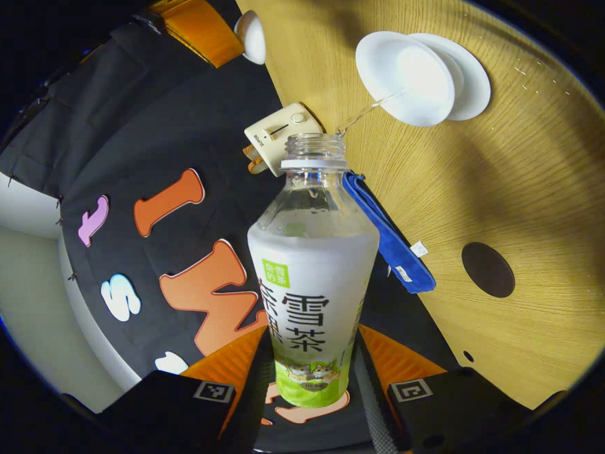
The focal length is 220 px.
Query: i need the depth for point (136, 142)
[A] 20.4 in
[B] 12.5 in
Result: [A] 20.4 in
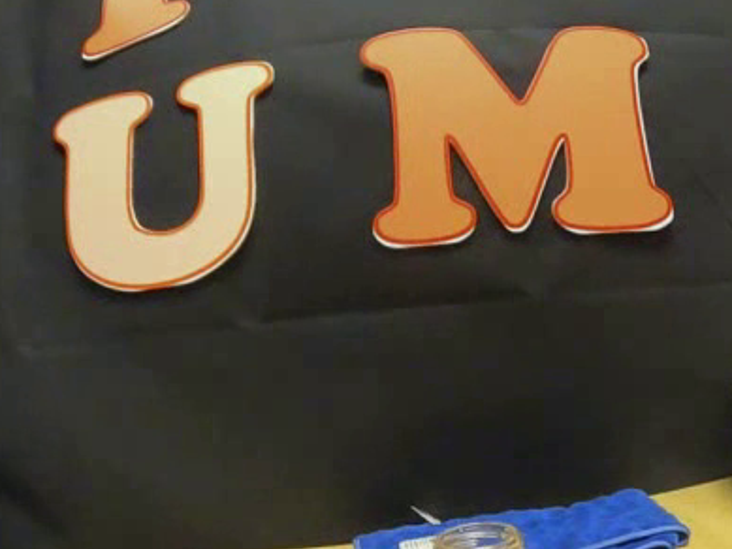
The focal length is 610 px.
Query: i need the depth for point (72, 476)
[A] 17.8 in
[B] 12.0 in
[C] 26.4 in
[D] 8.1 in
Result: [C] 26.4 in
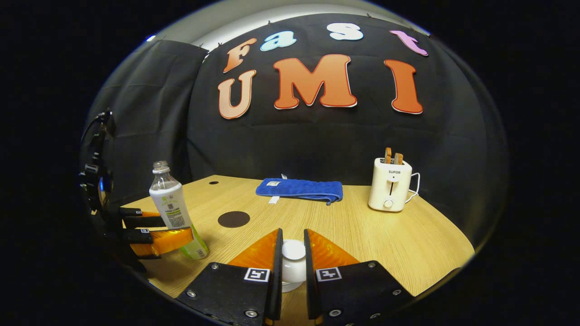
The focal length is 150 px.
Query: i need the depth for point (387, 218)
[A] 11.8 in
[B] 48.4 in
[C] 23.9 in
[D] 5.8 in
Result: [A] 11.8 in
